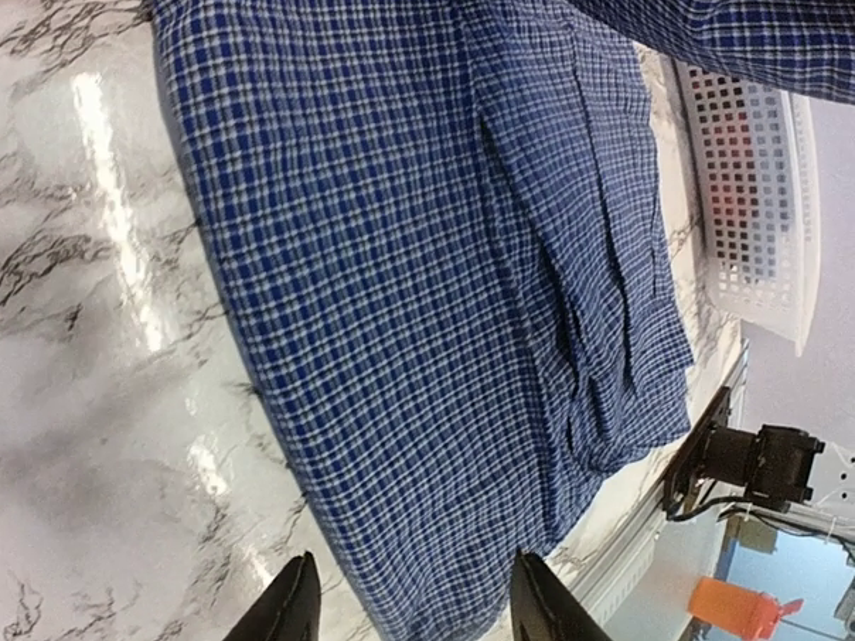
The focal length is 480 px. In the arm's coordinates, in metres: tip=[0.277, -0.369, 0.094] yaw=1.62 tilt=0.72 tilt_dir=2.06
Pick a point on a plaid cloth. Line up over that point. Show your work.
Plaid cloth: pixel (419, 162)
Going straight down, the gripper lands at: (265, 457)
Gap right in the picture: about 0.064 m
Gap up in the picture: about 0.105 m
Picture right, in the arm's axes = (cos(yaw), sin(yaw)) = (cos(1.62), sin(1.62)) = (-0.049, 0.999)
Picture up, in the arm's axes = (-sin(yaw), cos(yaw)) = (-0.999, -0.049)
Move = gap right * picture right + gap up * picture up = 0.064 * (-0.049, 0.999) + 0.105 * (-0.999, -0.049) = (-0.108, 0.059) m
Goal = tip + move = (0.277, -0.369) + (-0.108, 0.059) = (0.169, -0.310) m
Length of the move = sqrt((-0.108)^2 + 0.059^2) = 0.123 m
Lined up to begin with (within 0.02 m)? 0.123 >= 0.02, so no
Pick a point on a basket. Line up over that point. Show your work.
Basket: pixel (752, 136)
Going straight down, the gripper lands at: (265, 457)
Gap right in the picture: about 0.363 m
Gap up in the picture: about 0.173 m
Picture right, in the arm's axes = (cos(yaw), sin(yaw)) = (cos(1.62), sin(1.62)) = (-0.049, 0.999)
Picture up, in the arm's axes = (-sin(yaw), cos(yaw)) = (-0.999, -0.049)
Move = gap right * picture right + gap up * picture up = 0.363 * (-0.049, 0.999) + 0.173 * (-0.999, -0.049) = (-0.191, 0.354) m
Goal = tip + move = (0.277, -0.369) + (-0.191, 0.354) = (0.086, -0.015) m
Length of the move = sqrt((-0.191)^2 + 0.354^2) = 0.402 m
Lined up to begin with (within 0.02 m)? 0.402 >= 0.02, so no
